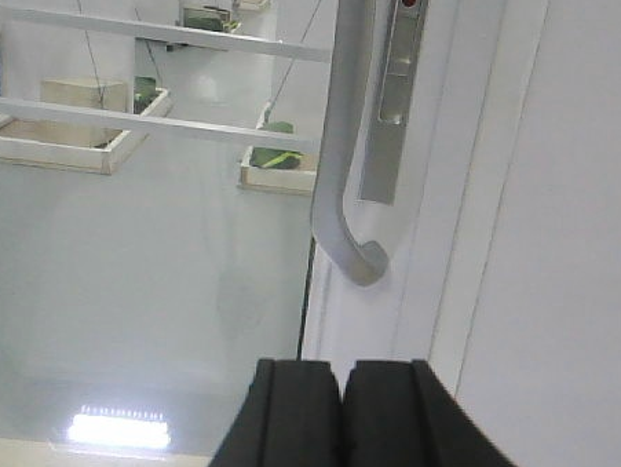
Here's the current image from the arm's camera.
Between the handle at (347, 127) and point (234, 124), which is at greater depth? point (234, 124)
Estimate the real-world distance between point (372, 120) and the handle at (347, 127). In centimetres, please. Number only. 6.7
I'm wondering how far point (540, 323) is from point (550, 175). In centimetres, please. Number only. 12.5
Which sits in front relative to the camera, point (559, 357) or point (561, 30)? point (561, 30)
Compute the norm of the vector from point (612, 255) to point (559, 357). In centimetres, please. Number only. 9.5
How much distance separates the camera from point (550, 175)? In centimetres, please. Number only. 48.4
